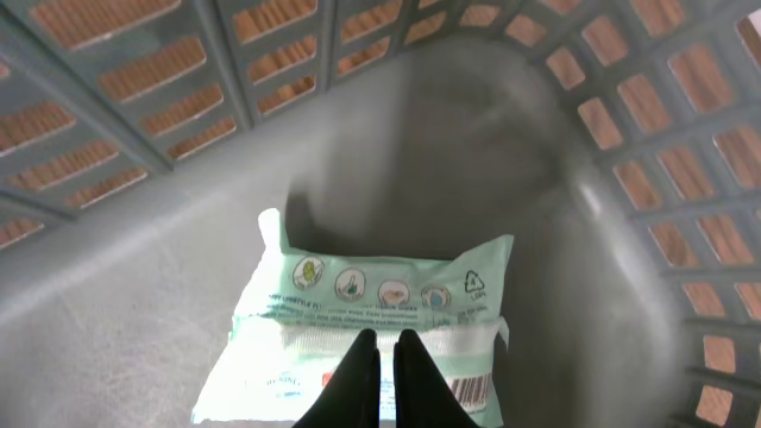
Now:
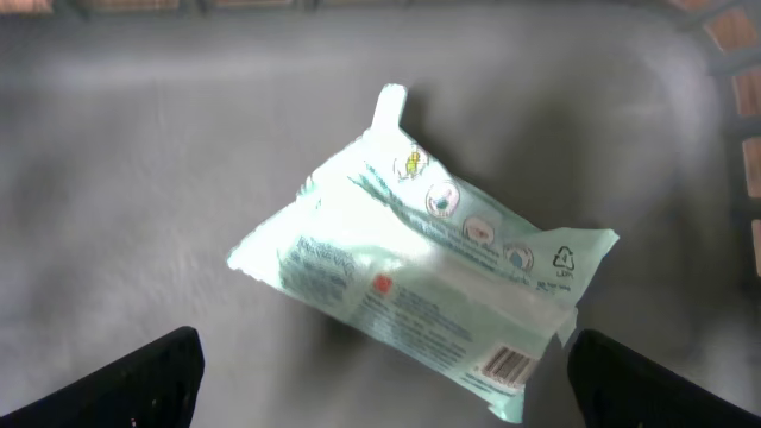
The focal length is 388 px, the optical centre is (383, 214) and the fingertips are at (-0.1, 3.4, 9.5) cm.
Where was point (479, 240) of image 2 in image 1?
[396, 301]
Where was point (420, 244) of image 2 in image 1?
[345, 336]
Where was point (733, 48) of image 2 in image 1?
[535, 41]
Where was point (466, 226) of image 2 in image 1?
[381, 295]
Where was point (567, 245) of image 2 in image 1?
[471, 268]
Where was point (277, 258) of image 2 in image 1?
[233, 400]
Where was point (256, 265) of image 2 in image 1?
[218, 412]
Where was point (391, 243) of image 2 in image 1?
[321, 346]
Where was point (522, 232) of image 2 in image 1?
[433, 271]
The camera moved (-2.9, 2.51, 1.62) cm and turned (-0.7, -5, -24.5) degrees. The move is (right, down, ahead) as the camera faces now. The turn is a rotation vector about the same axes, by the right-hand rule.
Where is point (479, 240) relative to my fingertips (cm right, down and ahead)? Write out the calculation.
In image 1: (396, 301)
Lens distortion: small
With the camera's turn undone = (396, 301) rotated by (0.7, 5, 24.5) degrees = (393, 301)
Disparity in x = 393 - 479 = -86 px
Pixels from centre = 393 - 383 = 10 px
Depth = (focal length * move right - pixels from centre * move ahead) / disparity = (388 * (-2.9) - 10 * 1.62) / (-86) = (-1125.2 - 16.2) / (-86) = -1141.4 / (-86) = 13.3 cm
Right of the camera = (x - centre x) * depth / focal length = (479 - 383) * 13.3 / 388 = 3.3 cm
Down from the camera = (y - centre y) * depth / focal length = (240 - 214) * 13.3 / 388 = 0.9 cm
From the fingertips = (right, down, depth) - fingertips = (3.3, 0.9, 13.3) - (-0.1, 3.4, 9.5) = (3.4, -2.5, 3.8) cm
Between the fingers? no
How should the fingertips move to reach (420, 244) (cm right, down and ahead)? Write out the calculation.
In image 1: (345, 336)
Lens distortion: small
With the camera's turn undone = (345, 336) rotated by (0.7, 5, 24.5) degrees = (333, 310)
Disparity in x = 333 - 420 = -87 px
Pixels from centre = 333 - 383 = -50 px
Depth = (focal length * move right - pixels from centre * move ahead) / disparity = (388 * (-2.9) - (-50) * 1.62) / (-87) = (-1125.2 - (-81)) / (-87) = -1044.2 / (-87) = 12.0 cm
Right of the camera = (x - centre x) * depth / focal length = (420 - 383) * 12.0 / 388 = 1.1 cm
Down from the camera = (y - centre y) * depth / focal length = (244 - 214) * 12.0 / 388 = 0.9 cm
From the fingertips = (right, down, depth) - fingertips = (1.1, 0.9, 12.0) - (-0.1, 3.4, 9.5) = (1.2, -2.5, 2.5) cm
Between the fingers? no
